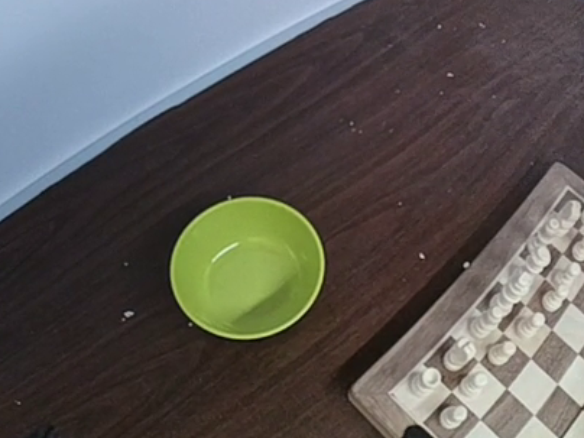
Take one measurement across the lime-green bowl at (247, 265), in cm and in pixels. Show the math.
Real span ≈ 11.4 cm
Opposite edges: (171, 268), (324, 268)
Span in the image = 324 − 171 = 153 px
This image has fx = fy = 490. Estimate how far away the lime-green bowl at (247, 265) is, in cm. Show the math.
Depth = focal length × real span ÷ span in the image = 490 × 11.4 ÷ 153 = 36.5 cm
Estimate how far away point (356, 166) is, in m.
0.44
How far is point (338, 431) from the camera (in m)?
0.32
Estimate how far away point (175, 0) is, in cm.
46.5
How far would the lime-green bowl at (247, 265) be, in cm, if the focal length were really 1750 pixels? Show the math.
Depth = focal length × real span ÷ span in the image = 1750 × 11.4 ÷ 153 = 130.4 cm
